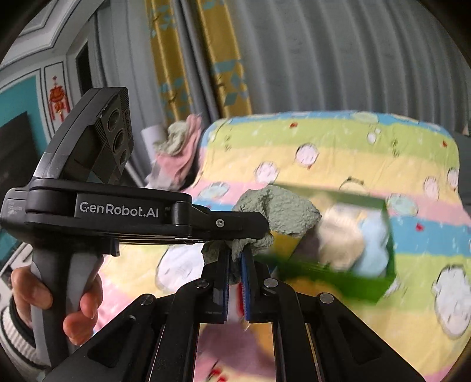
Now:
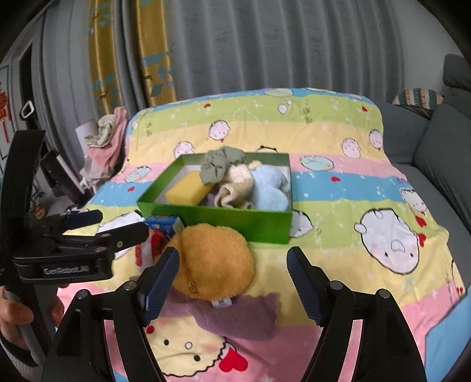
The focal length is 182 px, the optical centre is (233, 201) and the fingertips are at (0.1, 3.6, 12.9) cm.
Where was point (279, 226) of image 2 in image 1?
[378, 287]
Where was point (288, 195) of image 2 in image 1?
[386, 251]
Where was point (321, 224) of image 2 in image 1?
[407, 283]
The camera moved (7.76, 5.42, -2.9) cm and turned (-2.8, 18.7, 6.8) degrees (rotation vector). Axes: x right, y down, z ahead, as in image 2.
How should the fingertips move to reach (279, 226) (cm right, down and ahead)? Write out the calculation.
In image 1: (378, 287)
Lens distortion: too large to triangulate
Depth ~ 25.6 cm
Right of the camera ~ 6.6 cm
Down from the camera ~ 3.6 cm
From the fingertips = (right, down, depth) - fingertips = (6.6, 3.6, 25.6) - (0.1, 3.6, 12.9) = (6.5, 0.0, 12.7) cm
Would closing now pinch that exact spot? no
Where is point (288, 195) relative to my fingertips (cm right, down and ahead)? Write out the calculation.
In image 1: (386, 251)
Lens distortion: too large to triangulate
Depth ~ 28.7 cm
Right of the camera ~ 8.9 cm
Down from the camera ~ -0.9 cm
From the fingertips = (right, down, depth) - fingertips = (8.9, -0.9, 28.7) - (0.1, 3.6, 12.9) = (8.8, -4.5, 15.8) cm
Would closing now pinch that exact spot? no
